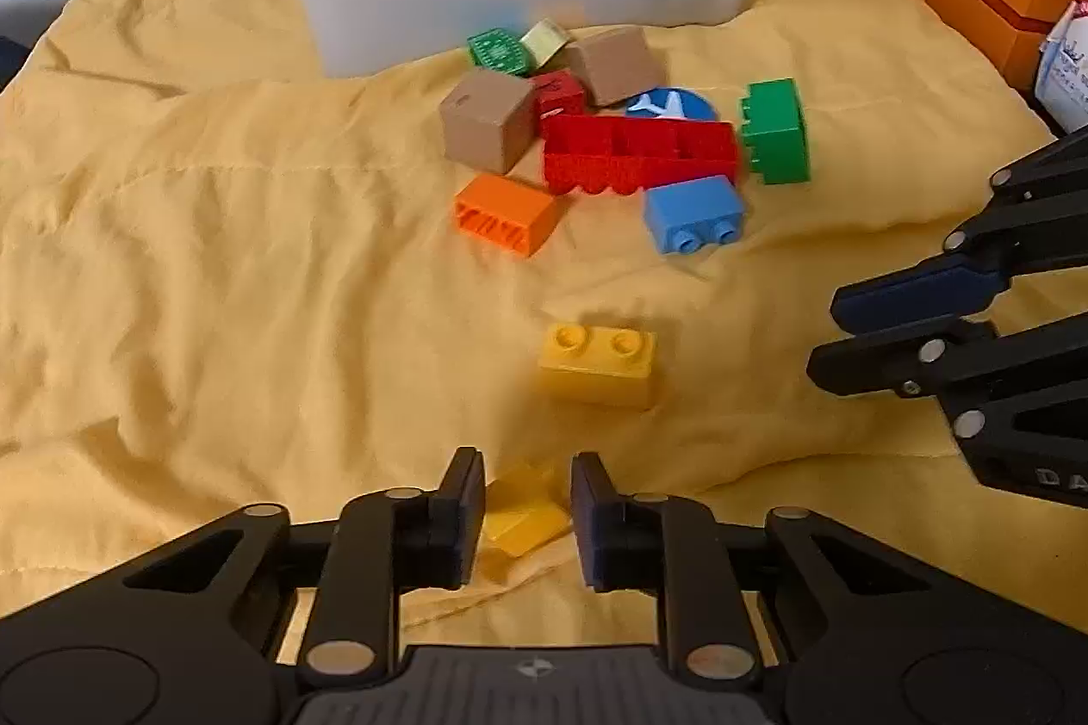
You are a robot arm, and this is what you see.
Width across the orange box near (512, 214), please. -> 22 mm.
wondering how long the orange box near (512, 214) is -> 34 mm.
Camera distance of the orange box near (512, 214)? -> 212 mm.
